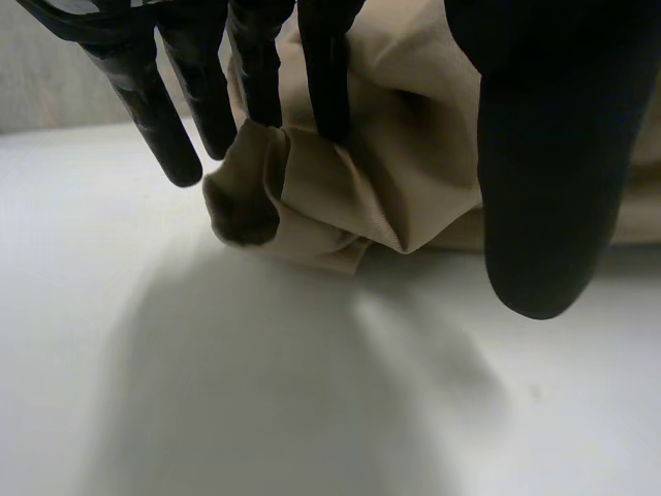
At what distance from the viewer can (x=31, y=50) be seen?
0.558 m

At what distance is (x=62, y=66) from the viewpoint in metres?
0.572

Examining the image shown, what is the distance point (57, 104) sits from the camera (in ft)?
1.945

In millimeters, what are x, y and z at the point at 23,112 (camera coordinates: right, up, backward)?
(-454, 205, -592)

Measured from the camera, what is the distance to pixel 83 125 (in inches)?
24.04

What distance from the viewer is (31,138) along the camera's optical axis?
1.669 ft

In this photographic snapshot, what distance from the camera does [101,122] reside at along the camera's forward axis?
2.009 ft

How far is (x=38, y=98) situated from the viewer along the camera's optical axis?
0.586 metres

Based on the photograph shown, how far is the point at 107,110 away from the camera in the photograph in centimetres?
60.6
